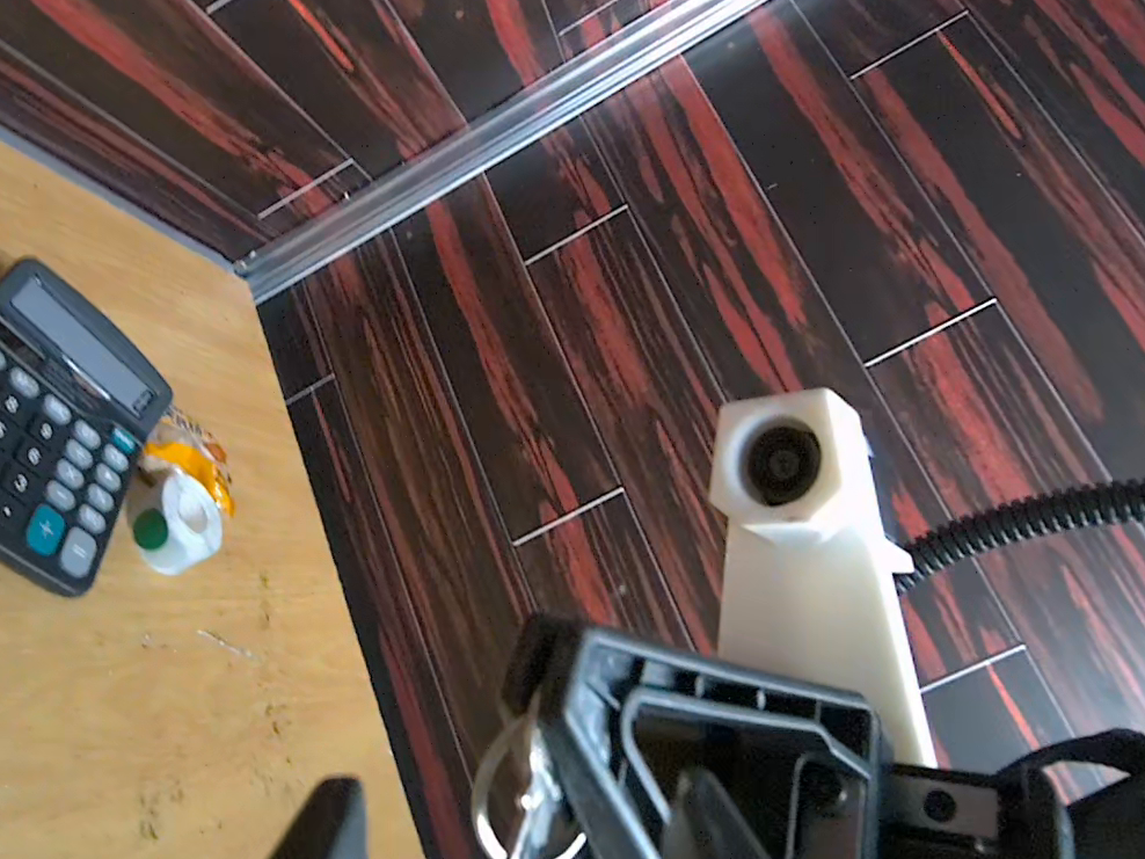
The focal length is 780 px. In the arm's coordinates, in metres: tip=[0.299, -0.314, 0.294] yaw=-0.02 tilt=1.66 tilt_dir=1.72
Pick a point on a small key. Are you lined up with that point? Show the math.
Small key: pixel (538, 805)
Spot straight below the gripper: below the picture
Offset right in the picture ≈ 0.010 m
Offset up in the picture ≈ 0.012 m
Picture right, in the arm's axes = (cos(yaw), sin(yaw)) = (cos(-0.02), sin(-0.02)) = (1.000, -0.020)
Picture up, in the arm's axes = (-sin(yaw), cos(yaw)) = (0.020, 1.000)
Move = offset right × picture right + offset up × picture up = 0.010 × (1.000, -0.020) + 0.012 × (0.020, 1.000) = (0.010, 0.012) m
Target = tip + move = (0.299, -0.314) + (0.010, 0.012) = (0.309, -0.302) m
Distance to move = √(0.010² + 0.012²) = 0.016 m
Lined up (within 0.02 m)? 0.016 < 0.02, so yes
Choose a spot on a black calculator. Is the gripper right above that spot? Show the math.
Black calculator: pixel (13, 442)
Spot straight below the gripper: below the picture
Offset right in the picture ≈ -0.068 m
Offset up in the picture ≈ 0.301 m
Picture right, in the arm's axes = (cos(yaw), sin(yaw)) = (cos(-0.02), sin(-0.02)) = (1.000, -0.020)
Picture up, in the arm's axes = (-sin(yaw), cos(yaw)) = (0.020, 1.000)
Move = offset right × picture right + offset up × picture up = -0.068 × (1.000, -0.020) + 0.301 × (0.020, 1.000) = (-0.062, 0.302) m
Target = tip + move = (0.299, -0.314) + (-0.062, 0.302) = (0.237, -0.012) m
Distance to move = √((-0.062)² + 0.302²) = 0.308 m
Lined up (within 0.02 m)? 0.308 ≥ 0.02, so no
